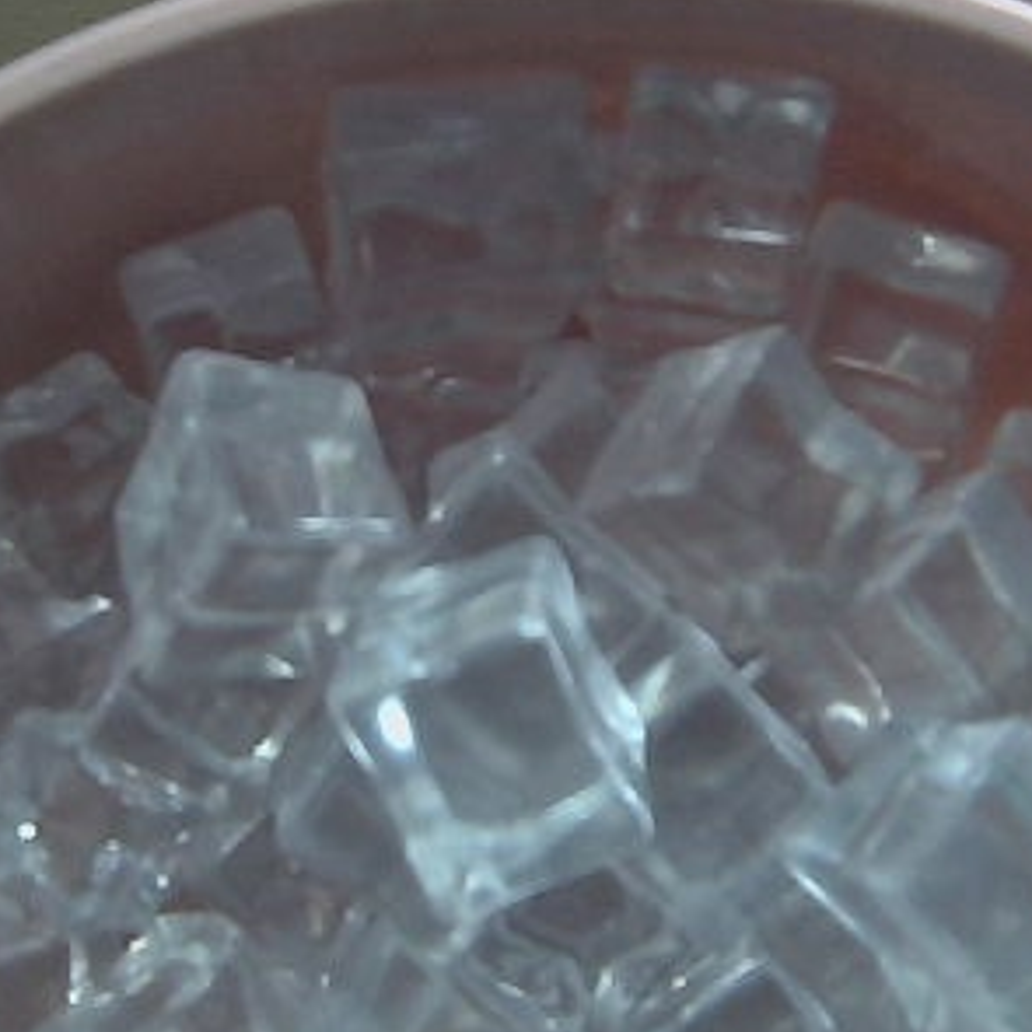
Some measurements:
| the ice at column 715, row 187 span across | 18 millimetres |
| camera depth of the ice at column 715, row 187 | 149 millimetres |
